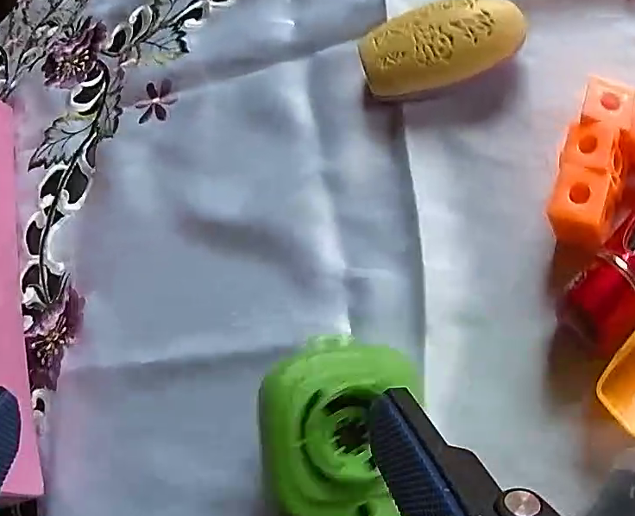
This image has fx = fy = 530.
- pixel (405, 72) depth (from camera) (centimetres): 20.4
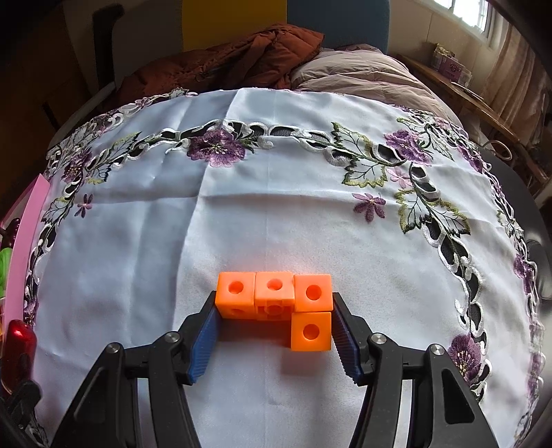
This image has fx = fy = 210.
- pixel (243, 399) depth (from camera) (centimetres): 9.2
